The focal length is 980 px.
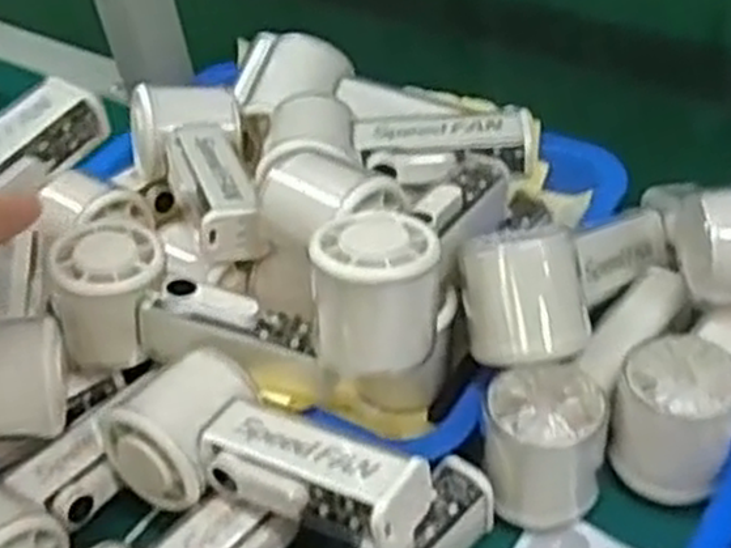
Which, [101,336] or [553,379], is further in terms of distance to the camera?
[101,336]

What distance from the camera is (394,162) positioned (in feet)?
1.808

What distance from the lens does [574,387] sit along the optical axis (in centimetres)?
45.5

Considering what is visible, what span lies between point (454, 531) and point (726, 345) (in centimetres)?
15.5

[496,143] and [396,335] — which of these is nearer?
[396,335]

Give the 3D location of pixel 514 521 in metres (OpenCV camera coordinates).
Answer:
(0.070, 0.116, 0.461)

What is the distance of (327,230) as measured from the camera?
0.443 metres

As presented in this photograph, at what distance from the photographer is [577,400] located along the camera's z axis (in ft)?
1.486

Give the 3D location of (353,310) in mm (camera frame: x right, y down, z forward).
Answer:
(-5, 16, 433)

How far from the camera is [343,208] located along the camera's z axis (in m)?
0.468

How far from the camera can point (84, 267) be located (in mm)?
491

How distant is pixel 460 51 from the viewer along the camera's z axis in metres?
1.118

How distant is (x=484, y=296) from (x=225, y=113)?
23.2 centimetres

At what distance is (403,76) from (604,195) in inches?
23.69

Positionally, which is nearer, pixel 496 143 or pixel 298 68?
pixel 496 143

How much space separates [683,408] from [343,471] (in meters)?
0.153

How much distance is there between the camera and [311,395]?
19.18 inches

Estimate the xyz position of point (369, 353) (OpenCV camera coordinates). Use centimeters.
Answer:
(0.2, 3.6, 44.4)

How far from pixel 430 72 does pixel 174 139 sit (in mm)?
613

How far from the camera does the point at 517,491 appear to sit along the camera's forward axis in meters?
0.454

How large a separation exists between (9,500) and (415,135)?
281mm

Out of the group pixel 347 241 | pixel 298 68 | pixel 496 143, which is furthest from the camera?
pixel 298 68

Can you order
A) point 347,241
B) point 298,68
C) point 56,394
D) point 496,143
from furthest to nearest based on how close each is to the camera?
point 298,68
point 496,143
point 56,394
point 347,241
